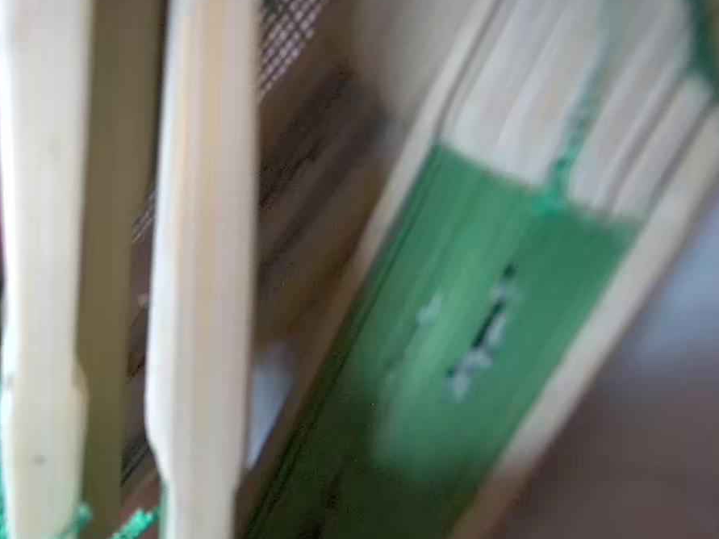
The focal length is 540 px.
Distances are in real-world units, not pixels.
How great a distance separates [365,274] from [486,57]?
0.094 feet

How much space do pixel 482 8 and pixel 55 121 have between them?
0.174 feet

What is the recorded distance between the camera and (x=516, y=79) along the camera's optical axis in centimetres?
7.2

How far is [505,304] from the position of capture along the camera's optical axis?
7.6 centimetres

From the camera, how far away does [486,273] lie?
0.249 feet

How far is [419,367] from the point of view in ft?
0.264

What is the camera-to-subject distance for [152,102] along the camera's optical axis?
60 mm

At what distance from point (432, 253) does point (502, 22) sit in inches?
1.03

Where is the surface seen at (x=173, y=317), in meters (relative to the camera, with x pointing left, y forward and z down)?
(0.021, 0.058, 0.005)

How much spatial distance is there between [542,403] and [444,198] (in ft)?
0.088

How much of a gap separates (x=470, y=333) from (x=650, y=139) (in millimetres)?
26

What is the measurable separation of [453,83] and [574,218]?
0.068 ft

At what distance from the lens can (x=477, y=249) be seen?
76 mm

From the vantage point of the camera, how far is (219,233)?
0.194ft

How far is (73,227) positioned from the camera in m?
0.055

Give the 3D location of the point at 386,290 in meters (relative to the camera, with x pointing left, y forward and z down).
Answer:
(-0.003, 0.081, 0.003)

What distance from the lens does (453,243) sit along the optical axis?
7.7cm

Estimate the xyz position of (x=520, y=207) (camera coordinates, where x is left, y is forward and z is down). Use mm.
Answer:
(-17, 73, -6)
